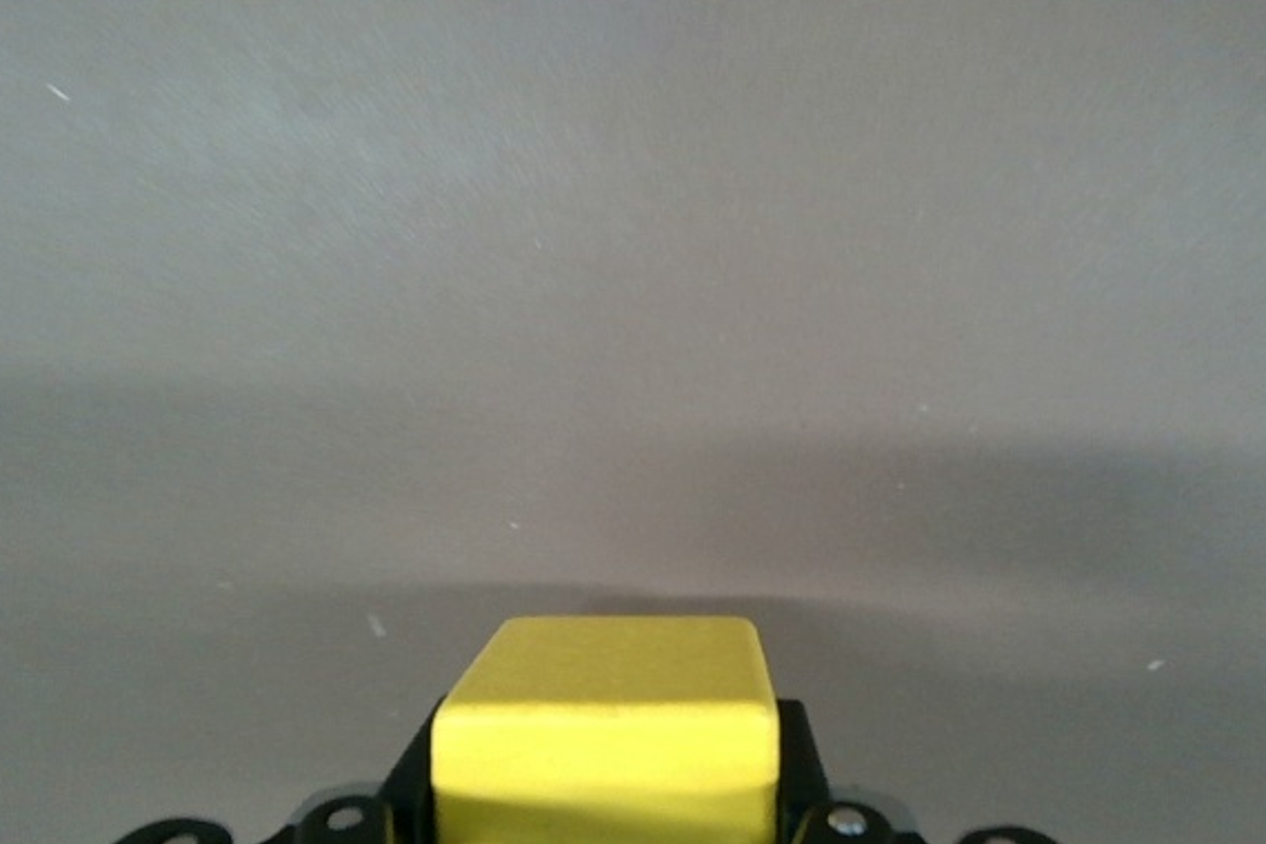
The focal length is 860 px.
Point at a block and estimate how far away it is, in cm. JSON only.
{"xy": [605, 747], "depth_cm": 12.5}
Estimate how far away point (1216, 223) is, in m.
0.191
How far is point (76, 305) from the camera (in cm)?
20.2
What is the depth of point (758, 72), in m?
0.190
